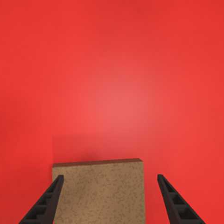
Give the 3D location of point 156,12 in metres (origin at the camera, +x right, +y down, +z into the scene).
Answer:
(0.068, -0.154, 0.329)

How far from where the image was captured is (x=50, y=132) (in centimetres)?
30.1

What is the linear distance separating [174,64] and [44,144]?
0.758 ft

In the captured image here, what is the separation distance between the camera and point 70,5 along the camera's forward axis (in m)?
0.308

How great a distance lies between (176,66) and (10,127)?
0.863 feet

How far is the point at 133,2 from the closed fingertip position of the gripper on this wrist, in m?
0.276

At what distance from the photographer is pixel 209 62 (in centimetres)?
34.2

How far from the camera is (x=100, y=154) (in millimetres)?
313

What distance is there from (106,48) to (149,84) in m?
0.086

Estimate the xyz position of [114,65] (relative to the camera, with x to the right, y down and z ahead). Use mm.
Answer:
(4, -69, 318)

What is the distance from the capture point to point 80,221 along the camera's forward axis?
0.925 feet

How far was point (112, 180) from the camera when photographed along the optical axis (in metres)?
0.290

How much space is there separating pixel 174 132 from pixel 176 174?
65mm

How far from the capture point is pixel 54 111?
0.303m

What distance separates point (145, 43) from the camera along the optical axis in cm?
32.6

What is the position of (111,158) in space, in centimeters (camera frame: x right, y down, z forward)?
(-0.1, 6.9, 31.5)

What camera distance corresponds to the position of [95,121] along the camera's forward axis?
12.29 inches

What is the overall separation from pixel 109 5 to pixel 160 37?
0.301 feet

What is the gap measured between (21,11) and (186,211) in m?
0.316
